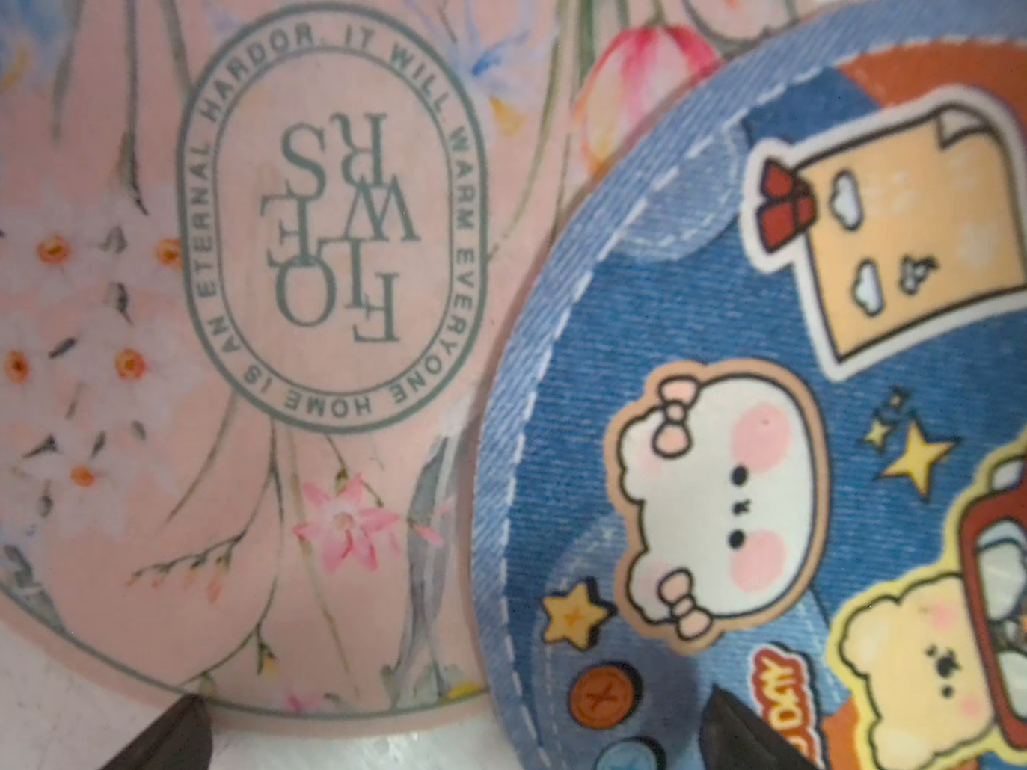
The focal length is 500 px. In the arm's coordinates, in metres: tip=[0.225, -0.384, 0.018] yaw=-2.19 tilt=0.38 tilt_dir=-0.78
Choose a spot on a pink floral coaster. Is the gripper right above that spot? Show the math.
Pink floral coaster: pixel (117, 349)
Spot straight below the gripper: (448, 709)
Error right in the image: about -0.058 m
Error up in the image: about 0.066 m
Image right, in the arm's axes = (cos(yaw), sin(yaw)) = (cos(-2.19), sin(-2.19)) = (-0.580, -0.814)
Image up, in the arm's axes = (-sin(yaw), cos(yaw)) = (0.814, -0.580)
Move = error right * image right + error up * image up = -0.058 * (-0.580, -0.814) + 0.066 * (0.814, -0.580) = (0.087, 0.009) m
New position = tip + move = (0.225, -0.384) + (0.087, 0.009) = (0.312, -0.375) m
Length of the move = sqrt(0.087^2 + 0.009^2) = 0.087 m
Lined up (within 0.02 m)? 0.087 >= 0.02, so no
